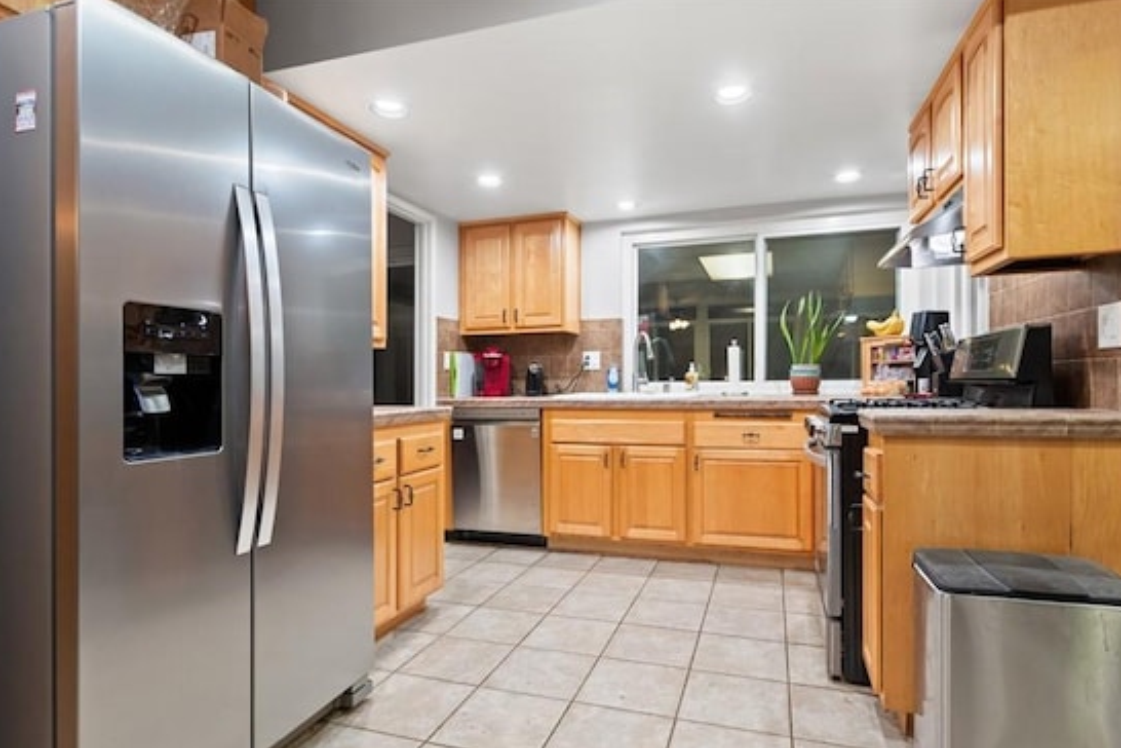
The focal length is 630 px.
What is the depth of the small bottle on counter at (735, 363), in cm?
409.8
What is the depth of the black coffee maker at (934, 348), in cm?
268.6
